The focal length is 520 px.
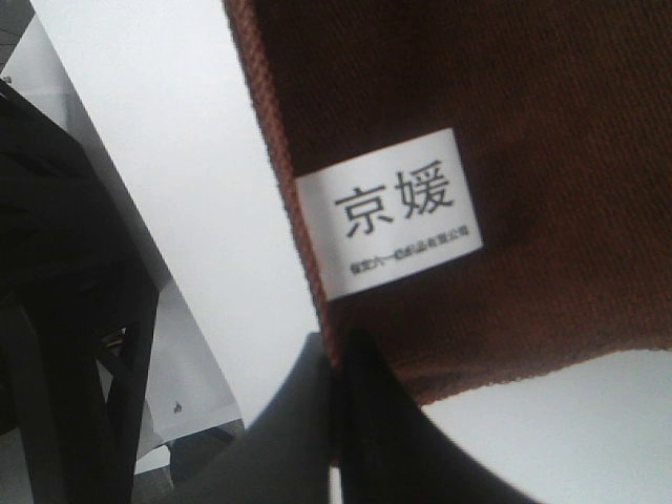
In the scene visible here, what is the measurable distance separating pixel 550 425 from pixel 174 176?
0.481 ft

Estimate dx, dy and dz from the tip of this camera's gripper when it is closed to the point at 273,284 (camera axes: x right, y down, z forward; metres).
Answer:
(-0.022, -0.014, 0.065)

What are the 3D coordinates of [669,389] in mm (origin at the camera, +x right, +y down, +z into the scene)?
(80, 37, 127)

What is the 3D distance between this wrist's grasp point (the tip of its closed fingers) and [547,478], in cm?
7.7

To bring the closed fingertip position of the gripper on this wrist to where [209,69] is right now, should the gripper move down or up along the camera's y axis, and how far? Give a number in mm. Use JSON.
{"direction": "up", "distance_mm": 85}

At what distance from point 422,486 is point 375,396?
0.03 metres

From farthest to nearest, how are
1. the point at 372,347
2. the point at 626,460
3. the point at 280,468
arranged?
the point at 626,460, the point at 372,347, the point at 280,468

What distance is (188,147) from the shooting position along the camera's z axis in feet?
0.61

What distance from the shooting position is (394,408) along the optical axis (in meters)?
0.08

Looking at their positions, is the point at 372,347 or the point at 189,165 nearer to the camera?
the point at 372,347

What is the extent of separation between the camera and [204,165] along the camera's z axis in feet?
0.60

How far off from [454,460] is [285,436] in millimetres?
24

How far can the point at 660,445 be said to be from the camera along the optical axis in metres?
0.13

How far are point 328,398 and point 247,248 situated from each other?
10.2cm

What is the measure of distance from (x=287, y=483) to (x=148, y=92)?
159 mm

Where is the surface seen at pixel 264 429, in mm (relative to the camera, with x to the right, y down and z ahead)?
(-11, 29, 78)

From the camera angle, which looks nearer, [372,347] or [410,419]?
[410,419]

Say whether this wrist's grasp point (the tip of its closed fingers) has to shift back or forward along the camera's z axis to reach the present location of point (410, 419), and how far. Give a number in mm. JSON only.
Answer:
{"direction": "back", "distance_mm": 38}

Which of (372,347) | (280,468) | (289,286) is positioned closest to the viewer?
(280,468)

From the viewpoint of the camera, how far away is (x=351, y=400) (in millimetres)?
92

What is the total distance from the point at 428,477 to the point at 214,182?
0.14m

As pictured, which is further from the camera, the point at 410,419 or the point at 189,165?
the point at 189,165

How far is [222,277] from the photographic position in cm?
19.6

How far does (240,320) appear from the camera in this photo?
19.8cm

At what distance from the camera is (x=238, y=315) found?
0.20m

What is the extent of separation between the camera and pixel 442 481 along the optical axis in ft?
0.21

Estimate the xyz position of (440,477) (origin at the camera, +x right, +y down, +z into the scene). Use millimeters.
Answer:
(13, 30, 66)
